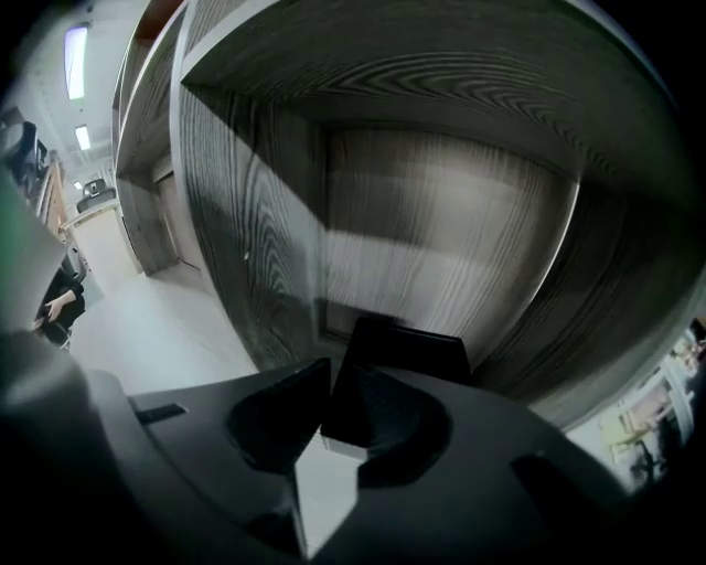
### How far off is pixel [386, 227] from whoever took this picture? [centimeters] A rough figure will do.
Close to 15 cm.

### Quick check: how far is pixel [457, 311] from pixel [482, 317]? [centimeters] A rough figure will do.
Best guess: 3 cm.

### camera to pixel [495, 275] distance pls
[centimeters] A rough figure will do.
About 12 cm.

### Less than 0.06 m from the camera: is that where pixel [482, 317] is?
No.

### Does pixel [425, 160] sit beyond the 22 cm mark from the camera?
No.

